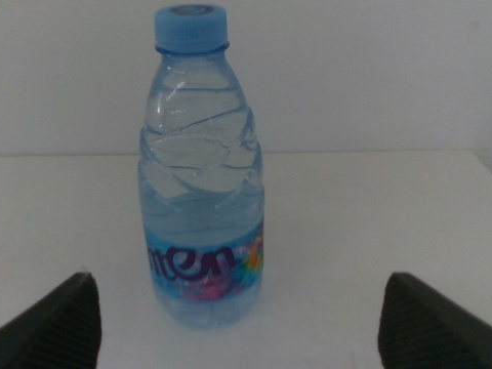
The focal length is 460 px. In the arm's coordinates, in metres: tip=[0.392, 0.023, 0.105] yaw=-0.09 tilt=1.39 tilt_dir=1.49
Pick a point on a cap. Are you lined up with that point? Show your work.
Cap: at (189, 25)
Where the gripper would land, going straight down: below the picture
Gap right in the picture ~ -0.018 m
Gap up in the picture ~ 0.110 m
Picture right, in the arm's axes = (cos(yaw), sin(yaw)) = (cos(-0.09), sin(-0.09)) = (0.996, -0.090)
Picture up, in the arm's axes = (-sin(yaw), cos(yaw)) = (0.090, 0.996)
Move = gap right * picture right + gap up * picture up = -0.018 * (0.996, -0.090) + 0.110 * (0.090, 0.996) = (-0.008, 0.111) m
Target = tip + move = (0.392, 0.023) + (-0.008, 0.111) = (0.384, 0.134) m
Length of the move = sqrt((-0.008)**2 + 0.111**2) = 0.111 m
Lined up (within 0.02 m)? 0.111 >= 0.02, so no
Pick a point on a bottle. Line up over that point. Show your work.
Bottle: at (200, 165)
Where the gripper would land, going straight down: below the picture
Gap right in the picture ~ -0.014 m
Gap up in the picture ~ 0.103 m
Picture right, in the arm's axes = (cos(yaw), sin(yaw)) = (cos(-0.09), sin(-0.09)) = (0.996, -0.090)
Picture up, in the arm's axes = (-sin(yaw), cos(yaw)) = (0.090, 0.996)
Move = gap right * picture right + gap up * picture up = -0.014 * (0.996, -0.090) + 0.103 * (0.090, 0.996) = (-0.005, 0.104) m
Target = tip + move = (0.392, 0.023) + (-0.005, 0.104) = (0.387, 0.127) m
Length of the move = sqrt((-0.005)**2 + 0.104**2) = 0.104 m
Lined up already (within 0.02 m)? 0.104 >= 0.02, so no
